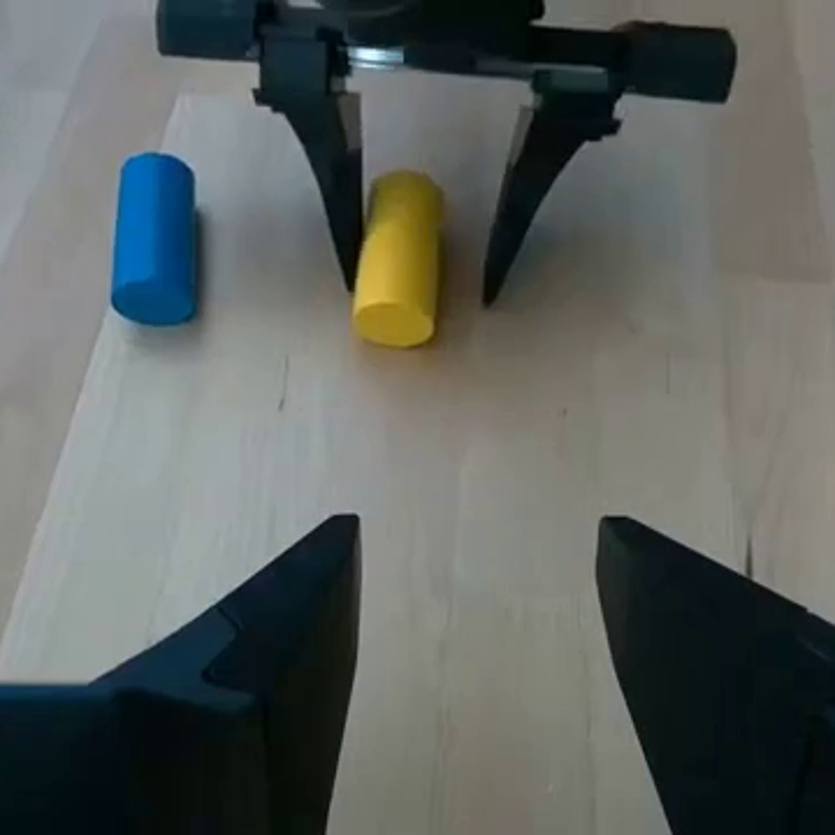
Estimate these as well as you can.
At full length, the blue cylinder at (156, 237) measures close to 6.6 centimetres.
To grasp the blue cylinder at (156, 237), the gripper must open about 2.9 centimetres.
